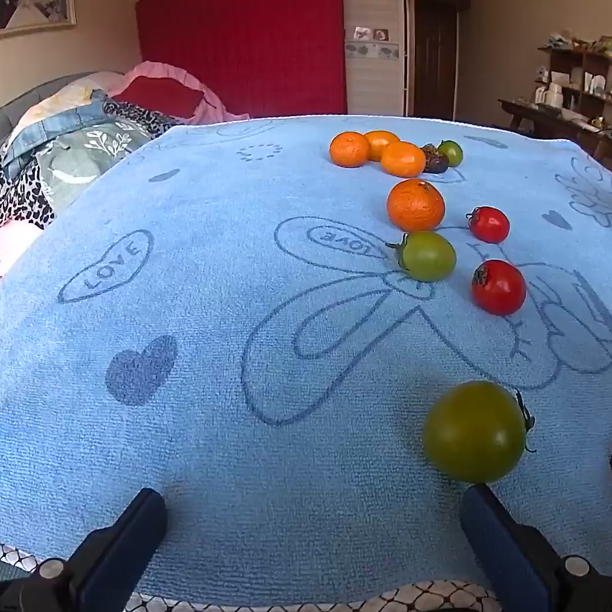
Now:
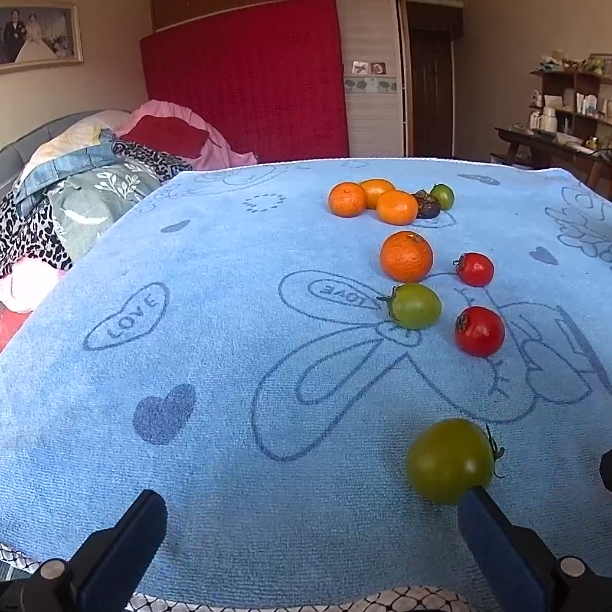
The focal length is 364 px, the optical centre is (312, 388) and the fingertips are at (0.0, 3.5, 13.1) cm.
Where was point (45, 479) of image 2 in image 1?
[9, 448]
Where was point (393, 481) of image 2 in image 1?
[408, 452]
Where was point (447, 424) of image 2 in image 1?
[471, 387]
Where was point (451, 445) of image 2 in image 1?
[477, 412]
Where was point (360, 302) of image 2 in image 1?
[365, 250]
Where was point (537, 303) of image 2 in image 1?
[554, 265]
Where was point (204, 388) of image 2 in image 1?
[187, 339]
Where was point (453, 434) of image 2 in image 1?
[478, 399]
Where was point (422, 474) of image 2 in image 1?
[443, 445]
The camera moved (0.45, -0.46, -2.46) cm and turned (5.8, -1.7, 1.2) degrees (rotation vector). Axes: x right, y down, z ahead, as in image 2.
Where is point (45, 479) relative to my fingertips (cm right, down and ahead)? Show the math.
In image 1: (9, 448)
Lens distortion: too large to triangulate
Estimated depth: about 14.6 cm
Right of the camera: about -13.7 cm
Down from the camera: about 4.7 cm
From the fingertips = (right, down, depth) - fingertips = (-13.7, 4.7, 14.6) - (0.0, 3.5, 13.1) = (-13.7, 1.2, 1.5) cm
Between the fingers? no
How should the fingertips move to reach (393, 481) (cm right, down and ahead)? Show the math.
In image 1: (408, 452)
Lens distortion: small
Corrected for the turn = (408, 452) rotated by (-5.8, 1.7, -1.2) degrees = (424, 489)
Disparity in x = 424 - 393 = 31 px
Pixels from centre = 424 - 312 = 112 px
Depth = (focal length * move right - pixels from centre * move ahead) / disparity = (364 * 0.45 - 112 * (-2.46)) / 31 = (163.8 - (-275.52)) / 31 = 439.32 / 31 = 14.2 cm
Right of the camera: about 3.3 cm
Down from the camera: about 3.8 cm
From the fingertips = (right, down, depth) - fingertips = (3.3, 3.8, 14.2) - (0.0, 3.5, 13.1) = (3.3, 0.3, 1.1) cm
Between the fingers? maybe
